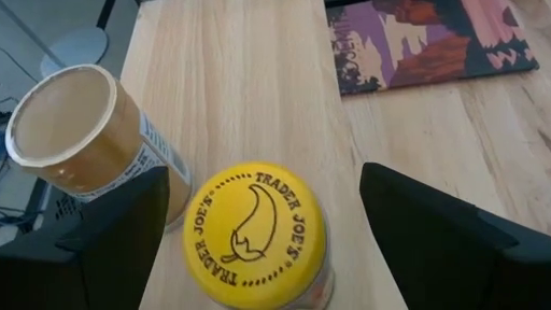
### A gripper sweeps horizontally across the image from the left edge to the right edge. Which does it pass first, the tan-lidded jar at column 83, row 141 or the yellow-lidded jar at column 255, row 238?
the tan-lidded jar

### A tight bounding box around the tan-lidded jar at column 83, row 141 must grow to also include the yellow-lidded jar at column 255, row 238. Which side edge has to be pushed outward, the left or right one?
right

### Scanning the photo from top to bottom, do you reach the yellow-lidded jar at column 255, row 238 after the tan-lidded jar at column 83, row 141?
yes

